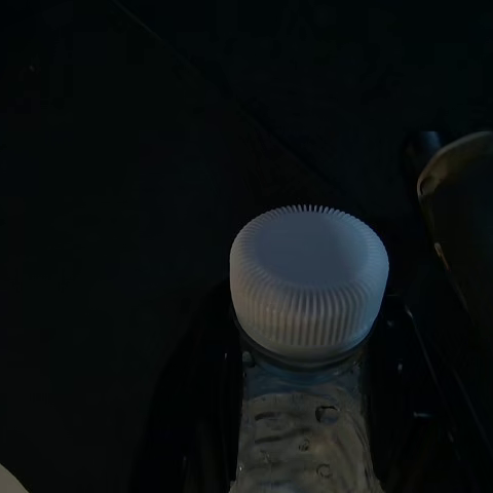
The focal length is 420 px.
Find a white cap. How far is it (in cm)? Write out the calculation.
Position in the image: (308, 264)
Edges: (230, 274), (383, 291)
Span in the image = √((383 − 230)² + (291 − 274)²) = 154 px
Actual span ≈ 2.7 cm
Distance = focal length × actual span / span in the image = 420 × 2.7 / 154 = 7.4 cm
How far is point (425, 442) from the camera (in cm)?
6.6
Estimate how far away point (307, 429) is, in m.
0.080
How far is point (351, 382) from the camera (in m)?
0.078
